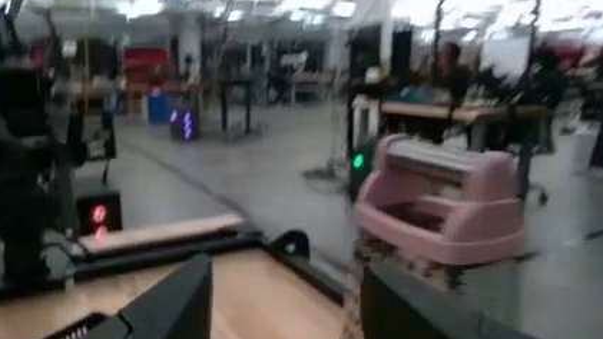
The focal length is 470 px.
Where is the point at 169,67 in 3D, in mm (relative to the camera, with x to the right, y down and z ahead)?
(-1542, -1183, 5340)

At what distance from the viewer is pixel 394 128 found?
12.905ft

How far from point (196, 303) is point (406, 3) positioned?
5.045 meters

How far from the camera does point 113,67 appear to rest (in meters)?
5.125

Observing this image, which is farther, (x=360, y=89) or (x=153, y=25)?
(x=153, y=25)

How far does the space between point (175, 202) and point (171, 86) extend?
83.46 inches

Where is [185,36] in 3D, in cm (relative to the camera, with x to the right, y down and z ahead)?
(-134.2, -152.7, 530.2)

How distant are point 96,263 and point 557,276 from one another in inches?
105.56

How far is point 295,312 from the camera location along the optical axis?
1.917 ft

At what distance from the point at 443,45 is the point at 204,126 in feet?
9.468

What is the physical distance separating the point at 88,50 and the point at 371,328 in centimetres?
556.1

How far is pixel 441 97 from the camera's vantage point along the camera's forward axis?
366.2 cm

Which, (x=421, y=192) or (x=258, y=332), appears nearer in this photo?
(x=421, y=192)

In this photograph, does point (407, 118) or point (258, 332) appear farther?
point (407, 118)

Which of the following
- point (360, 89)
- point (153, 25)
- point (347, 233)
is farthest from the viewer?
point (153, 25)

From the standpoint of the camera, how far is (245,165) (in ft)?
16.721

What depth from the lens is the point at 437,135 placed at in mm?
3633

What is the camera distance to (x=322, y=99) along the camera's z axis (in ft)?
18.322

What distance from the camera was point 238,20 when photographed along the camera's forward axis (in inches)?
210.13

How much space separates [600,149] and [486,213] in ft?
17.622

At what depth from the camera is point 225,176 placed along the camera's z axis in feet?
15.195

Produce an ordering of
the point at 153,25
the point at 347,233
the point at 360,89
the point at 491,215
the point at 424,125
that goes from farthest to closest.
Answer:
the point at 153,25 > the point at 360,89 > the point at 424,125 > the point at 347,233 > the point at 491,215

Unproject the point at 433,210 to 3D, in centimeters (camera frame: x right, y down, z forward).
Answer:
(11.0, 3.6, 40.9)
